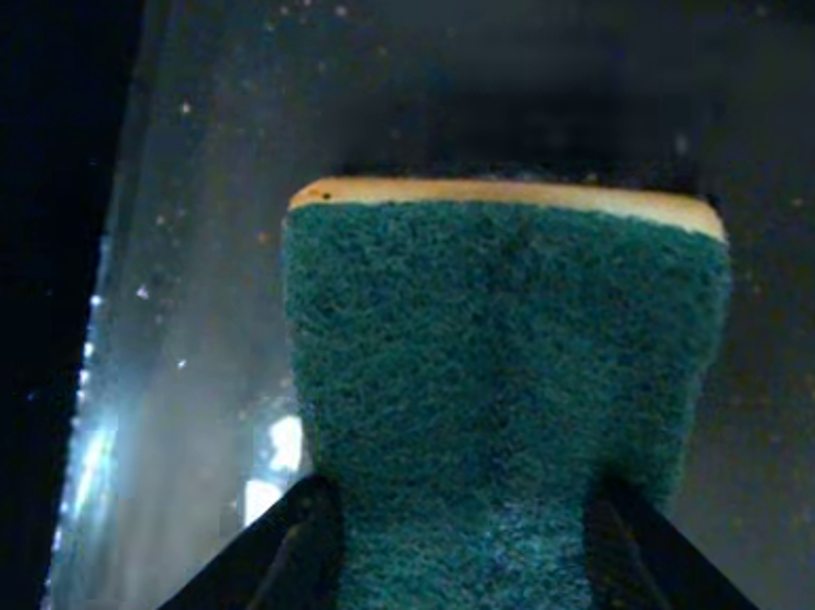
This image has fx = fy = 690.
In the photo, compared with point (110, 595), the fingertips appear higher.
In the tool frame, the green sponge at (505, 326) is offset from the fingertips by 0.7 centimeters right, 2.6 centimeters up and 0.8 centimeters forward.
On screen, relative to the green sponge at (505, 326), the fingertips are lower.
